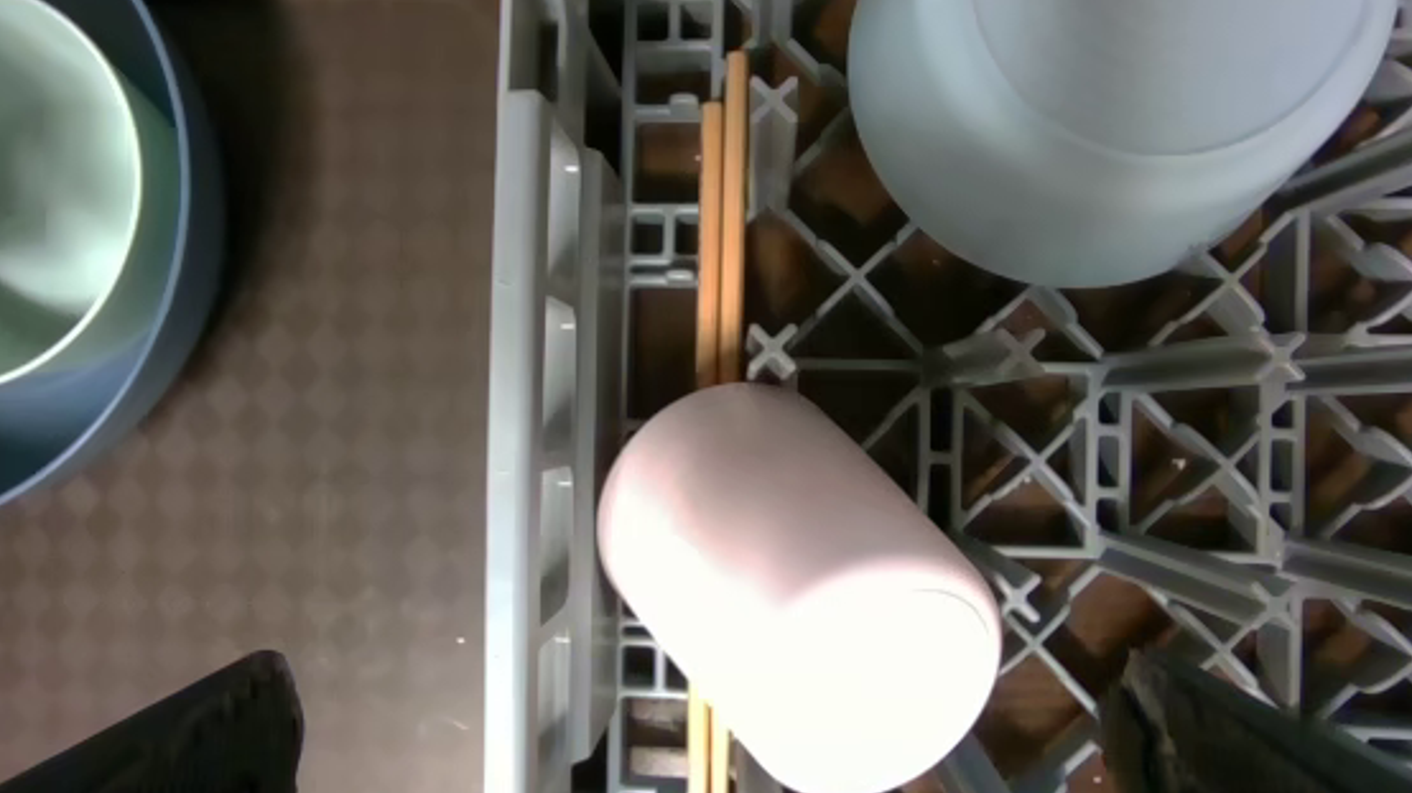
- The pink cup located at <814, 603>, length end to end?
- Roughly 10.0 cm
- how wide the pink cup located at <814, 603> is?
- Roughly 6.0 cm
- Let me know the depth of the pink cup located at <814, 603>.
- Roughly 15.9 cm
